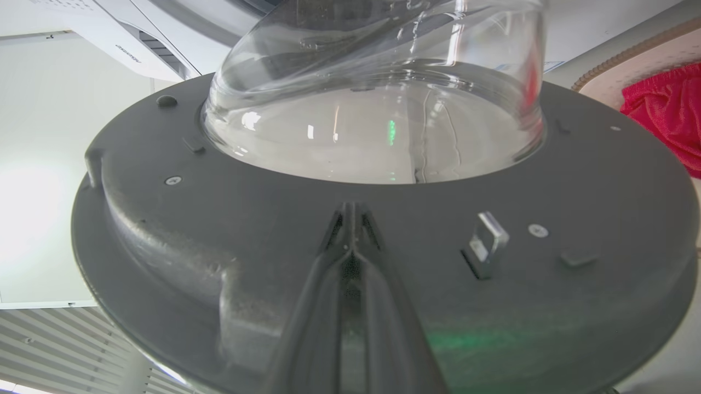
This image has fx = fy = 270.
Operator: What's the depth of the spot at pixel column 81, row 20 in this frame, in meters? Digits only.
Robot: 0.314
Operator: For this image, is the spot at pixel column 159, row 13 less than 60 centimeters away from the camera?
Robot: yes
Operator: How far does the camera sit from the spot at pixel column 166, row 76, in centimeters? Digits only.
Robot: 45.4
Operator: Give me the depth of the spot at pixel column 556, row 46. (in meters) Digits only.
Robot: 0.443
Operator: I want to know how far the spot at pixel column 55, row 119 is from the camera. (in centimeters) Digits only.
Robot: 98.5
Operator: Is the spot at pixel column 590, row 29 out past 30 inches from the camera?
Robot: no
